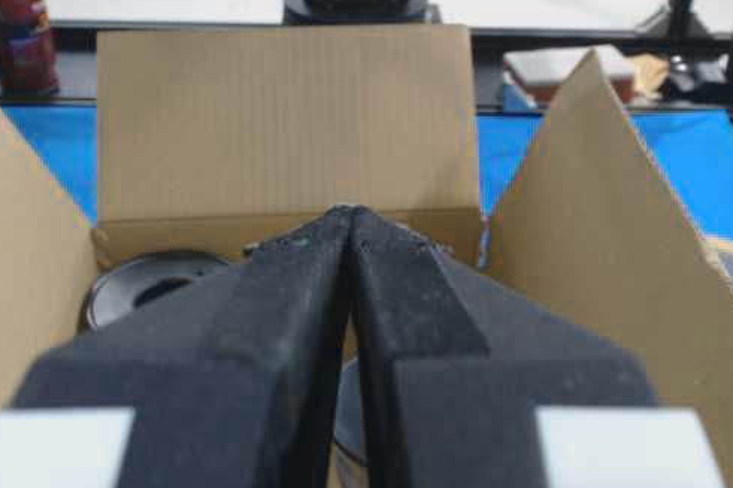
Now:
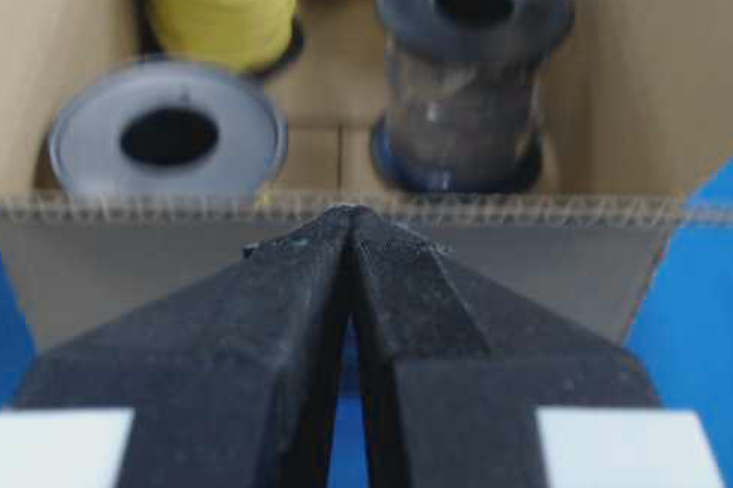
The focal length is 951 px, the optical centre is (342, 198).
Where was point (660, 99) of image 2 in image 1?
out of view
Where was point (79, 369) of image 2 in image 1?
on the gripper
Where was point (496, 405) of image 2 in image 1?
on the gripper
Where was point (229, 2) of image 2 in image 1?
hidden
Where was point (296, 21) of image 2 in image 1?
hidden
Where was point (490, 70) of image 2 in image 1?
hidden
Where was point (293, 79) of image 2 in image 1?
hidden
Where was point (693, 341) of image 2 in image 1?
out of view
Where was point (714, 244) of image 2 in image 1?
out of view
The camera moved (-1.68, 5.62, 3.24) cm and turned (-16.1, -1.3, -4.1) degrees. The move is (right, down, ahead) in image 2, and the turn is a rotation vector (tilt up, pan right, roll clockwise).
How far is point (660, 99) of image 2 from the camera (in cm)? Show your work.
Same point in image 1: out of view, so can't triangulate
Estimated depth ~ 32.0 cm
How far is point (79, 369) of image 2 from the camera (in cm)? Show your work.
Same point in image 1: it moves with the camera, so can't triangulate
Estimated depth ~ 7.6 cm
